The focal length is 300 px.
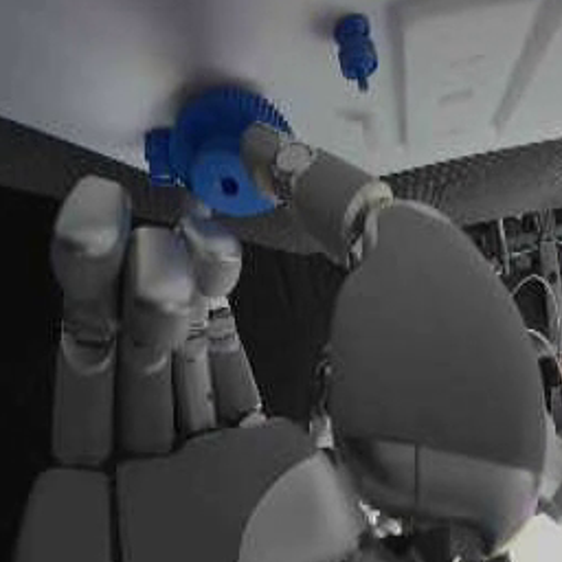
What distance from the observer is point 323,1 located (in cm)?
7.9

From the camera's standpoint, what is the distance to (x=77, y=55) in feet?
0.262

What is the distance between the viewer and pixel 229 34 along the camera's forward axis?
8.9 centimetres

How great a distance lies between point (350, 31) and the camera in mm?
86

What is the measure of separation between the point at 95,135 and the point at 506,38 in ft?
0.642

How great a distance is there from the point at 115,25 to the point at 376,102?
0.124m

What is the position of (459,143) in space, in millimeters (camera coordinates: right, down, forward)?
(133, -79, 188)

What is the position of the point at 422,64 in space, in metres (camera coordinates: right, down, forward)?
(0.059, -0.070, 0.101)

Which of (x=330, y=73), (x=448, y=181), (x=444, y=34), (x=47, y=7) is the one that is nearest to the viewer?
(x=47, y=7)

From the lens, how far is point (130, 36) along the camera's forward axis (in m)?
0.080

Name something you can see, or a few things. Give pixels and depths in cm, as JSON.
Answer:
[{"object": "blue gear", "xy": [220, 150], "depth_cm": 11.3}, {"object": "small blue peg", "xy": [356, 53], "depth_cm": 8.6}]

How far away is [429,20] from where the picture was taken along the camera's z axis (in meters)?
0.078

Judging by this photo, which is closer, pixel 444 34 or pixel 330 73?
pixel 444 34

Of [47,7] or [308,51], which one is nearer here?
[47,7]

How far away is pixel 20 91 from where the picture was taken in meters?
0.084

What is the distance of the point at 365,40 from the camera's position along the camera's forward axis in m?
0.085

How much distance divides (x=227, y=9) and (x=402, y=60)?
0.070m

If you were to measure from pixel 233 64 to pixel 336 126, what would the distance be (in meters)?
0.076
